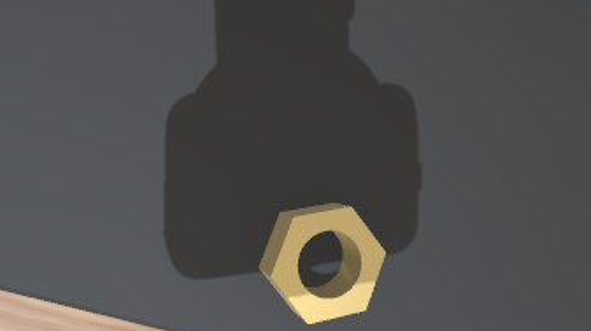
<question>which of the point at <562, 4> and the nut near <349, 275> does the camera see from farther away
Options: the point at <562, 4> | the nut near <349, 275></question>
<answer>the point at <562, 4></answer>
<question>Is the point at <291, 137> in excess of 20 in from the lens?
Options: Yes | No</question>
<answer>No</answer>
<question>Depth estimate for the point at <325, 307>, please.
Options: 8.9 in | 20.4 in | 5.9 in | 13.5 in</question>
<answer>8.9 in</answer>
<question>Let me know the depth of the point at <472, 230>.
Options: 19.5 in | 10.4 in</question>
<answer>10.4 in</answer>
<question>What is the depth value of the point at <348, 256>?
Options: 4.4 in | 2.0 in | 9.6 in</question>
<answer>9.6 in</answer>
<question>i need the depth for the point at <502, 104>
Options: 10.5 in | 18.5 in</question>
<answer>10.5 in</answer>
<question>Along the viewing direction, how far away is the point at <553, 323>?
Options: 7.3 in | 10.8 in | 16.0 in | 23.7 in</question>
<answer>10.8 in</answer>
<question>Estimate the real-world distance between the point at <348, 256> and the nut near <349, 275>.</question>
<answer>0.4 in</answer>
